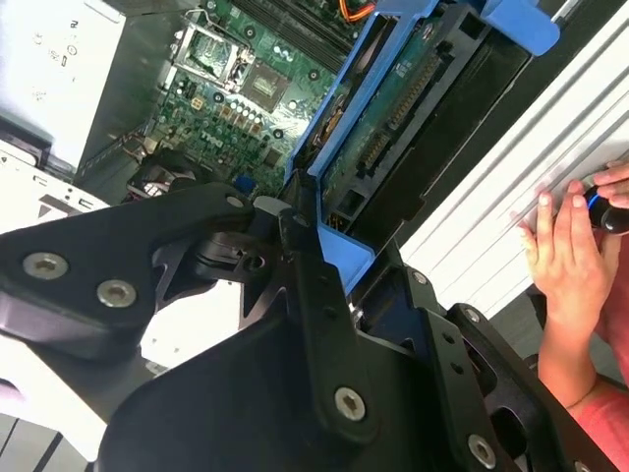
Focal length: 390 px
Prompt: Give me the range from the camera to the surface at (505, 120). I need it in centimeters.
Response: around 26.6 cm

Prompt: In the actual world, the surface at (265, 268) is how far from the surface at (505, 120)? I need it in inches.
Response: around 9.0 in

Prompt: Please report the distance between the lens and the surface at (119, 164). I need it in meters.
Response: around 0.386 m

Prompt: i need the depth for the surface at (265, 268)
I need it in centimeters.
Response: around 11.4 cm

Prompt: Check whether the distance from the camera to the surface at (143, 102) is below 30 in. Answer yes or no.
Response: yes

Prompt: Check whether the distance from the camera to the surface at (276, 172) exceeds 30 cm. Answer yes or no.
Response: yes

